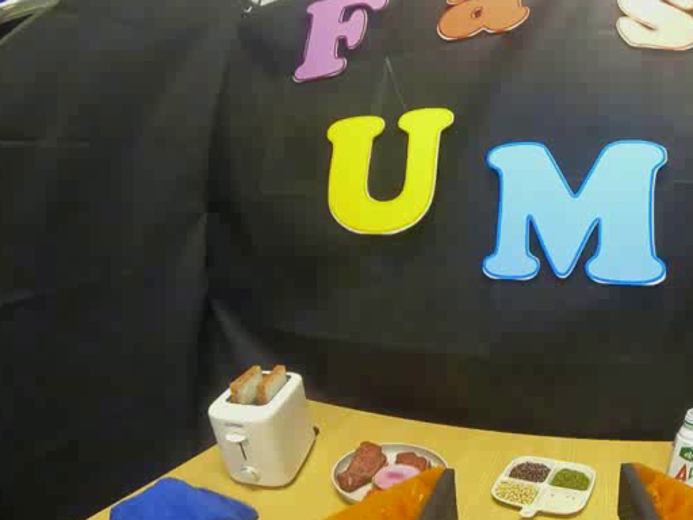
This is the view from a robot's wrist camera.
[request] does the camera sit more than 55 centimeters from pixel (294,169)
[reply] yes
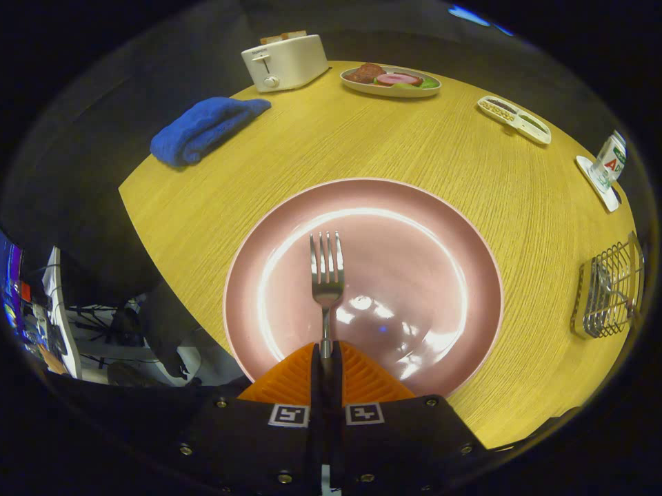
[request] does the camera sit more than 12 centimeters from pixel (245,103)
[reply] yes
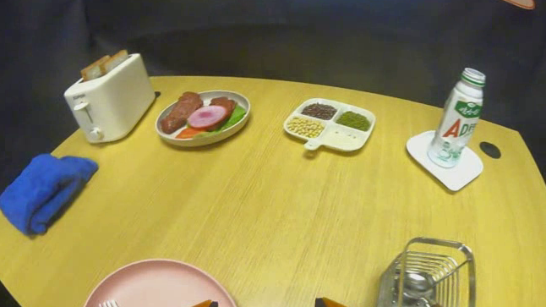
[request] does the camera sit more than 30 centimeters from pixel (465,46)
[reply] yes
